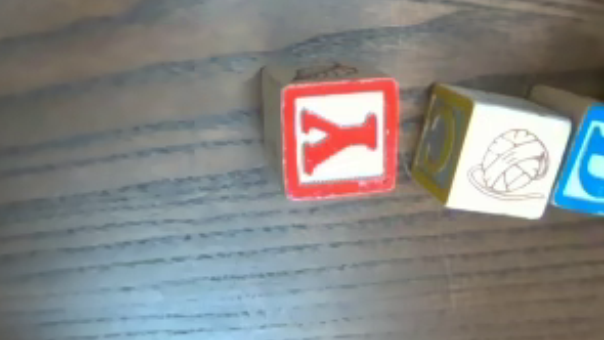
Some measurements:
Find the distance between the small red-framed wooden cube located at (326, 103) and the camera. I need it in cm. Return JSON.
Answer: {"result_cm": 16.4}
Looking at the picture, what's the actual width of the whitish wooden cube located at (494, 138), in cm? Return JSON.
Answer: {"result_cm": 3.9}
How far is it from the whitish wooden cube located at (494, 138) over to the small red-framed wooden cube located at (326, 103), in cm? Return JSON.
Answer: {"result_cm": 4.7}
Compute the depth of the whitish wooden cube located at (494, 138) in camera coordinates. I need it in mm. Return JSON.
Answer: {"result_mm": 176}
